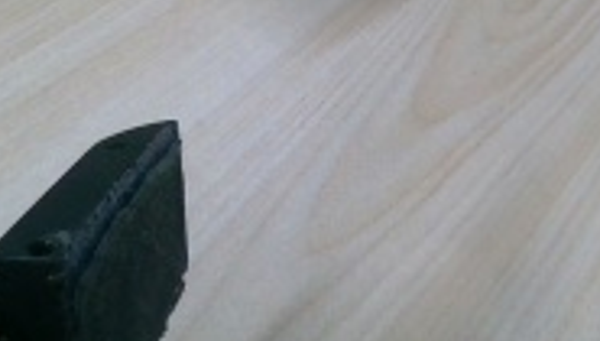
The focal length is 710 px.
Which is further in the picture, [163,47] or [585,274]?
[163,47]

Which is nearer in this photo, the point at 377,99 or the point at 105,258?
the point at 105,258

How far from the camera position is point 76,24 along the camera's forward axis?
0.17 m

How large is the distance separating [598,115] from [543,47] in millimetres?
25

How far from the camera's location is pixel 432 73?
0.566 feet

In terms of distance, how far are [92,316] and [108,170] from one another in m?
0.02

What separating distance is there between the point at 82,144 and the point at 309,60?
5.6 cm

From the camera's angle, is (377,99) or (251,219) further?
(377,99)

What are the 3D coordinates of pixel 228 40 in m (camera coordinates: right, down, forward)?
(-0.017, -0.032, 0.171)

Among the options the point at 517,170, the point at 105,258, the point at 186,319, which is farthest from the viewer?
the point at 517,170

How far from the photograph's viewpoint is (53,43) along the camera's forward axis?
165mm

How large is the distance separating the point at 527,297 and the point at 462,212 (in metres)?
0.02

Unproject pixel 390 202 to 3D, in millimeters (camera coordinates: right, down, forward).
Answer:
(20, 7, 150)

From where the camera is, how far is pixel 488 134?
6.43 inches

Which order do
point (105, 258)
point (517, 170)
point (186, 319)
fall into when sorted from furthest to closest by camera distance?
1. point (517, 170)
2. point (186, 319)
3. point (105, 258)

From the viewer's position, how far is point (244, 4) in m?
0.18

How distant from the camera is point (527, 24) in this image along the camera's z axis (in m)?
0.19

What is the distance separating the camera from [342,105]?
164 millimetres

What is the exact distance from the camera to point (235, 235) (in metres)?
0.14

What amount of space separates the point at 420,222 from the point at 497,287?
0.02 meters

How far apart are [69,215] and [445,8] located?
13.8 centimetres

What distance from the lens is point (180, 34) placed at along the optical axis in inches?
6.71

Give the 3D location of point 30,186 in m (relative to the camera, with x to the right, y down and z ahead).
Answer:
(-0.052, 0.003, 0.143)
